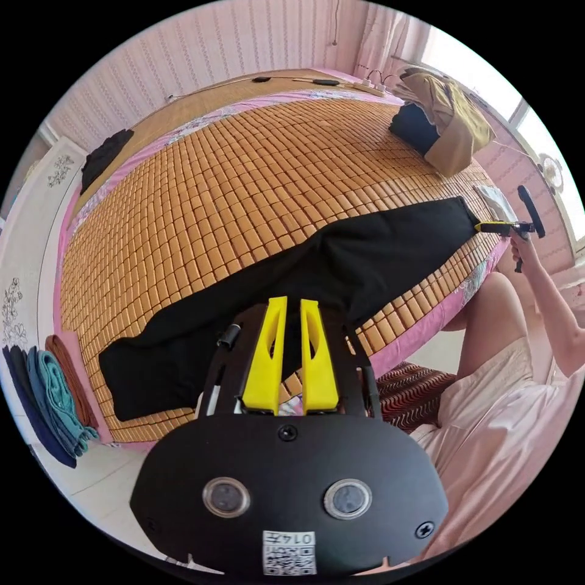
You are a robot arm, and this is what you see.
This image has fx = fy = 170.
Query: How far back from the lens is point [417, 186]? Tell me briefly.
Result: Maybe 33.4cm.
Query: camera to point [167, 326] distance pls
Tell me briefly.
Result: Close to 24.8cm.
Query: Would you say point [156, 268] or point [256, 174] is farther from the camera? Answer in a sentence.
Result: Point [256, 174] is the farther one.
Query: For the log: distance between point [167, 326] and point [301, 186]? Tell me briefly.
Result: Around 39.0cm, point to point.
Query: I'd like to know which is nearer the camera: point [156, 216] or point [150, 359]. Answer in a sentence.
Result: It looks like point [150, 359] is nearer.
Query: what is distance of point [301, 186] to the camera
Tell me briefly.
Result: Roughly 33.6cm from the viewpoint.
Query: How far is point [150, 359] to point [417, 186]? Tell me briefly.
Result: approx 73.6cm
